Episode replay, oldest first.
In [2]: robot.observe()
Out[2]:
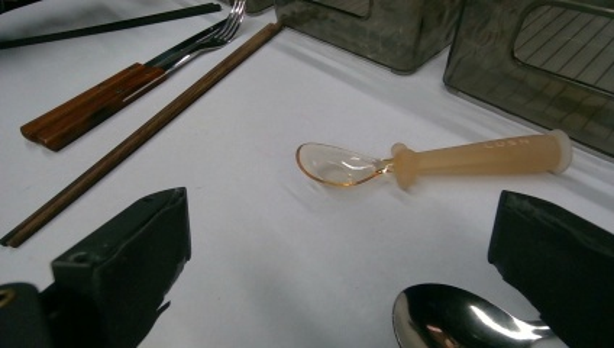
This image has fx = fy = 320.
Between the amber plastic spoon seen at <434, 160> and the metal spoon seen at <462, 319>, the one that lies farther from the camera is the amber plastic spoon.
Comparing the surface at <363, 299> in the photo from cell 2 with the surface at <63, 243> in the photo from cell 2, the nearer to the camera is the surface at <363, 299> in the photo from cell 2.
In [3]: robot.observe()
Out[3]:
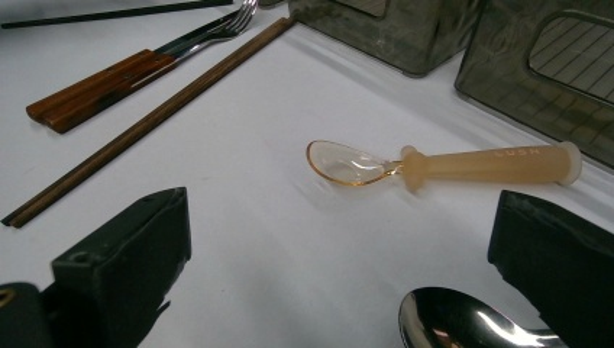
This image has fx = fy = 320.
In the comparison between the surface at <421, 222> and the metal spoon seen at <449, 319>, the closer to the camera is the metal spoon seen at <449, 319>.
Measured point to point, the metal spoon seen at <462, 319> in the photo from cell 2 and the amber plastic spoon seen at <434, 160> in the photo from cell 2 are 8 centimetres apart.
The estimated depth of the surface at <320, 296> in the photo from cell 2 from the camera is 13 centimetres.
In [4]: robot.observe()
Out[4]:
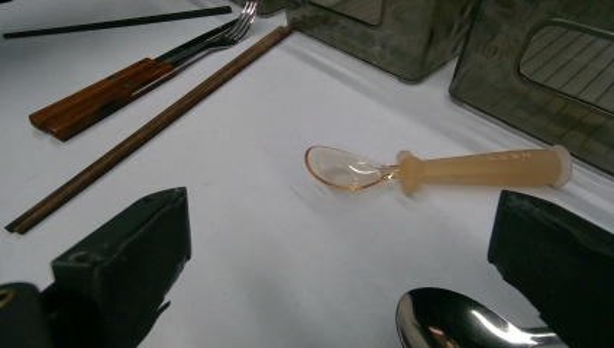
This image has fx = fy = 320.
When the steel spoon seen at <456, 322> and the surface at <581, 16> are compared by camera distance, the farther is the surface at <581, 16>.
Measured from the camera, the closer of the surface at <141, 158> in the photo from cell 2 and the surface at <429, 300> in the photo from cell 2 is the surface at <429, 300> in the photo from cell 2.
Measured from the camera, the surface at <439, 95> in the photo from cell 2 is 20 centimetres away.
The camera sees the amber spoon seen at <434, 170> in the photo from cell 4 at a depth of 16 centimetres.
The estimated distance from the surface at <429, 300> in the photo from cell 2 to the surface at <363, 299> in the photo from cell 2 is 3 centimetres.
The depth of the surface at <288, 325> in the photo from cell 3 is 12 centimetres.
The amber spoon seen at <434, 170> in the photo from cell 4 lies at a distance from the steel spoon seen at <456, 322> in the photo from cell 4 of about 8 centimetres.
